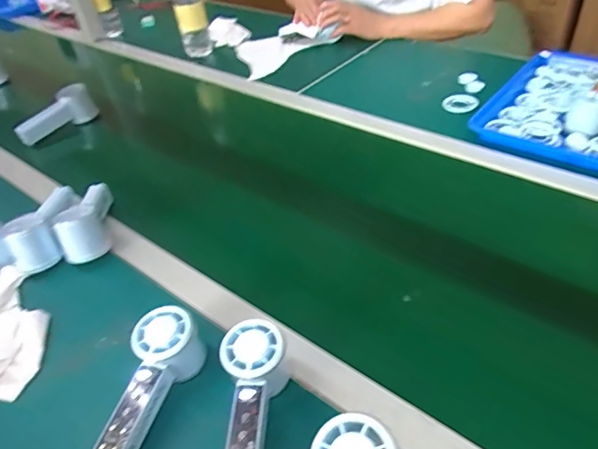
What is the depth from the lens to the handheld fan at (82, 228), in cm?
65.1
